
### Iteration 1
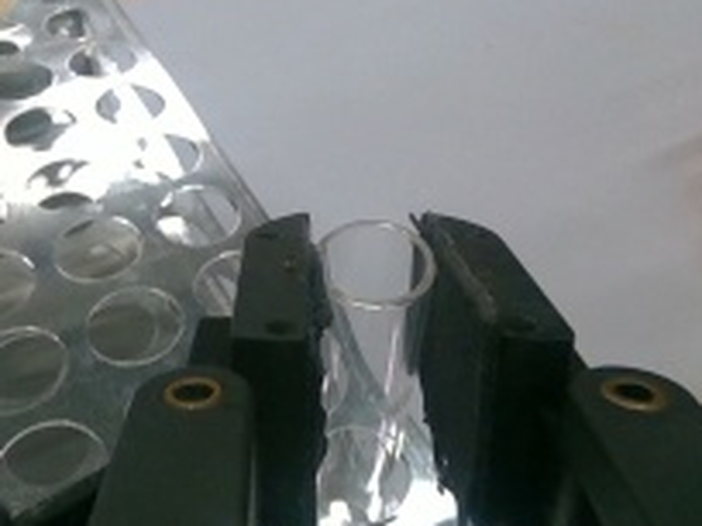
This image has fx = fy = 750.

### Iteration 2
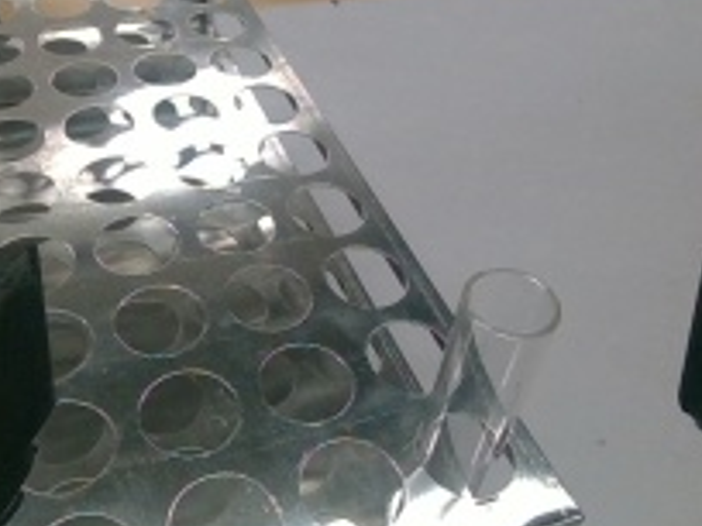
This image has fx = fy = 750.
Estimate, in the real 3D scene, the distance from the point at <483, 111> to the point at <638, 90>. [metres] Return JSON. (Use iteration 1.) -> {"estimate_m": 0.075}

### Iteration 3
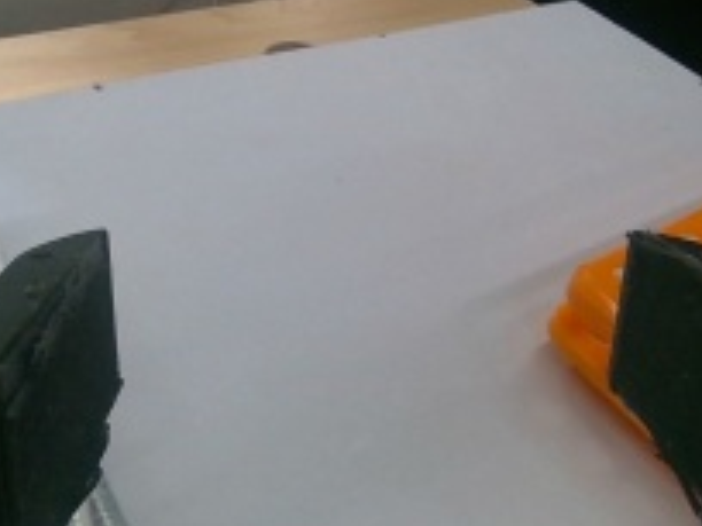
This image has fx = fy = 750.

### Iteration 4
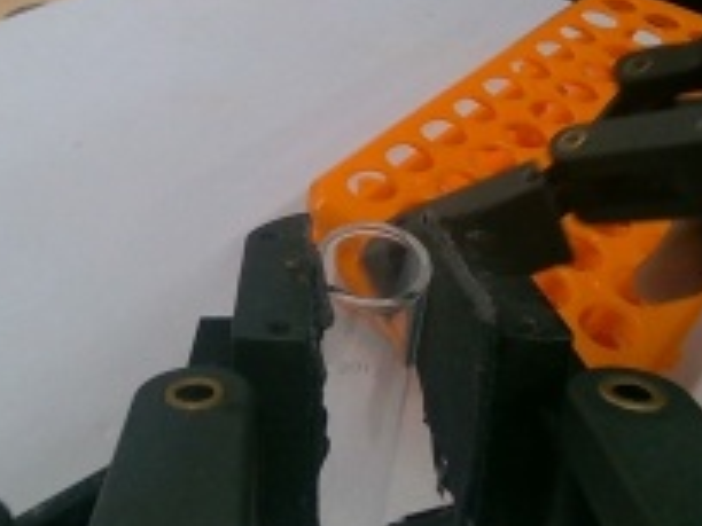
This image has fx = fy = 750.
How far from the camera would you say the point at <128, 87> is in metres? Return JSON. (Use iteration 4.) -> {"estimate_m": 0.370}
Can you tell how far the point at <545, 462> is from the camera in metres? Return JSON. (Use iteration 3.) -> {"estimate_m": 0.283}
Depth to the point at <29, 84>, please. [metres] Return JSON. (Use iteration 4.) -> {"estimate_m": 0.362}
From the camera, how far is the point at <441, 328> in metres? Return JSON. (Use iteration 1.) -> {"estimate_m": 0.095}
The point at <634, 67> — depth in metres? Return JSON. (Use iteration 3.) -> {"estimate_m": 0.540}
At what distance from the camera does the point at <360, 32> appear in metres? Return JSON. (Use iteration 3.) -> {"estimate_m": 0.545}
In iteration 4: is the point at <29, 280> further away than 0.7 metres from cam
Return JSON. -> {"estimate": false}
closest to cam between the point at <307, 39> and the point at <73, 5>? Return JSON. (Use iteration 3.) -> {"estimate": "point at <307, 39>"}
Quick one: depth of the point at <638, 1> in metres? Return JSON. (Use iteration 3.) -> {"estimate_m": 1.241}
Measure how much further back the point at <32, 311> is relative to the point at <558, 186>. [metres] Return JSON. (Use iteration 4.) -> {"estimate_m": 0.119}
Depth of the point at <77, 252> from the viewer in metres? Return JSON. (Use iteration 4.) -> {"estimate_m": 0.289}
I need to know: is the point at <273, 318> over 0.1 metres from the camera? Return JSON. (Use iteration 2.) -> {"estimate": true}
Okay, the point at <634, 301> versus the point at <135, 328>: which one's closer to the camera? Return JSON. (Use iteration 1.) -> {"estimate": "point at <135, 328>"}
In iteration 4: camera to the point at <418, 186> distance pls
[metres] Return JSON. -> {"estimate_m": 0.264}
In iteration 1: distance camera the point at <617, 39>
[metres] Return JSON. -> {"estimate_m": 0.376}
